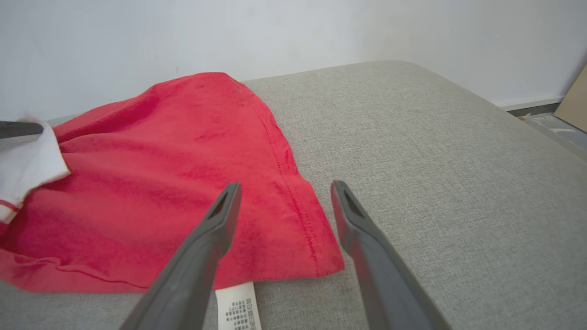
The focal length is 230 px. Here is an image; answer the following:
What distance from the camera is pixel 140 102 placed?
27.9 centimetres

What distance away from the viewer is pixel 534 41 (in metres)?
0.653

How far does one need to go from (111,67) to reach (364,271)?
68.7cm

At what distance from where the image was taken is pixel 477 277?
0.137 meters

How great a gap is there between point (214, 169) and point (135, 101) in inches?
6.88

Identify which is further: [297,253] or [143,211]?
[143,211]

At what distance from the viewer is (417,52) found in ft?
2.029

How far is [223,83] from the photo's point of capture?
305mm

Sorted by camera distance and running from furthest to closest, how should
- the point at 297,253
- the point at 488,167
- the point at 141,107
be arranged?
the point at 141,107 → the point at 488,167 → the point at 297,253

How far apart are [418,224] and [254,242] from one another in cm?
11.9

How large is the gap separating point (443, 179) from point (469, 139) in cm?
7.6

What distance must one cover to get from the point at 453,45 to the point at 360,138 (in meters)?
0.638

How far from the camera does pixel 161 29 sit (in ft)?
1.603

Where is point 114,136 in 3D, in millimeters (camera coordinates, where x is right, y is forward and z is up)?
(-181, 225, 28)

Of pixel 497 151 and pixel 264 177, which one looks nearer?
pixel 264 177

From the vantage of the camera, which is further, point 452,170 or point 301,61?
point 301,61

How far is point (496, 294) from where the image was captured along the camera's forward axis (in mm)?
130

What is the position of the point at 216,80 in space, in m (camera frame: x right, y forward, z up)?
(-0.103, 0.305, 0.114)

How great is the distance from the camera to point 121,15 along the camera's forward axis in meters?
0.460

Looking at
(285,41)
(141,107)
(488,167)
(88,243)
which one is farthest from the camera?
(285,41)

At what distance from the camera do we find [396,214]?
0.558 feet

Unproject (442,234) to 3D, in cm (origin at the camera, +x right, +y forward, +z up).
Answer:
(10.8, 15.7, -5.1)

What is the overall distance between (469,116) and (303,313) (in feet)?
0.925
